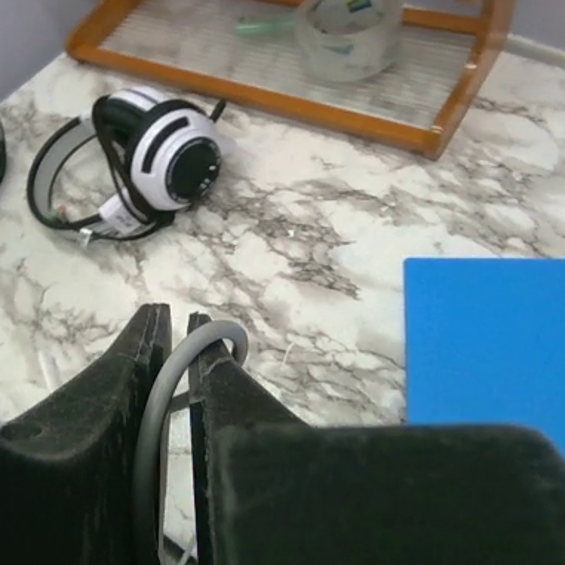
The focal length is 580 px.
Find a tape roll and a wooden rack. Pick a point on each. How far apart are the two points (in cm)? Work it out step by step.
Tape roll: pixel (344, 24), depth ≈ 62.4 cm
Wooden rack: pixel (411, 107), depth ≈ 57.4 cm
Difference across the image ≈ 11.5 cm
Depth difference = 62.4 - 57.4 = 5.0 cm
Straight-line distance = √(difference across the image² + depth difference²) = √(11.5² + 5.0²) = 12.5 cm
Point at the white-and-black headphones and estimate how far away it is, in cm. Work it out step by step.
Location: (166, 140)
Edge pixels: (112, 238), (140, 86)
Apparent span = √((140 - 112)² + (238 - 86)²) = 155 px
True span ≈ 14.9 cm
Depth = focal length · true span / apparent span = 580 · 14.9 / 155 = 55.8 cm
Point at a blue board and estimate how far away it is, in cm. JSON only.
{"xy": [530, 343], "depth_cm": 42.4}
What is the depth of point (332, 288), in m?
0.497
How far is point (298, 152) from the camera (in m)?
0.595
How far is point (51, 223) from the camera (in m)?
0.577
